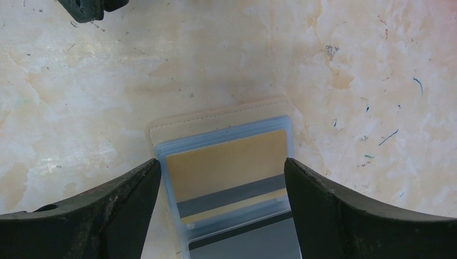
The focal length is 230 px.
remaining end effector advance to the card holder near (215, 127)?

1.1 in

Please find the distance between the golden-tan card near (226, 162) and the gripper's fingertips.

0.5 in

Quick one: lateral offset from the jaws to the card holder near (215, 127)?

0.2 in left

